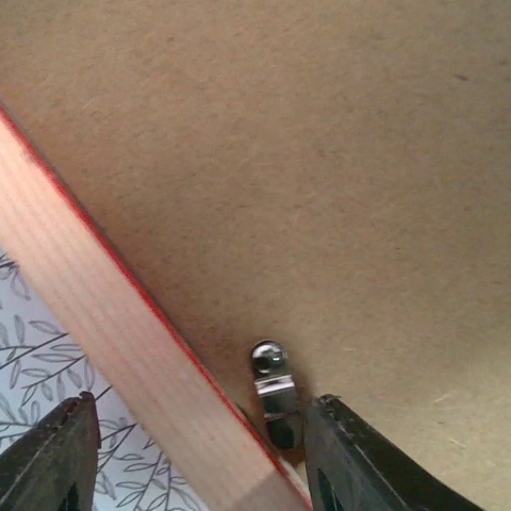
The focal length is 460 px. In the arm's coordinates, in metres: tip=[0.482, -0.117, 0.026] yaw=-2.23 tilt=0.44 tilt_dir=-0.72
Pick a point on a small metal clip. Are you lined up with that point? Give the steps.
Small metal clip: at (275, 388)
Spot straight below the gripper: (200, 420)
Offset right in the image ≈ 0.016 m
Offset up in the image ≈ 0.005 m
Image right, in the arm's axes = (cos(yaw), sin(yaw)) = (cos(-2.23), sin(-2.23)) = (-0.612, -0.790)
Image up, in the arm's axes = (-sin(yaw), cos(yaw)) = (0.790, -0.612)
Move = offset right × image right + offset up × image up = 0.016 × (-0.612, -0.790) + 0.005 × (0.790, -0.612) = (-0.006, -0.016) m
New position = tip + move = (0.482, -0.117) + (-0.006, -0.016) = (0.476, -0.133) m
Distance to move = √((-0.006)² + (-0.016)²) = 0.017 m
Lined up (within 0.02 m)? 0.017 < 0.02, so yes
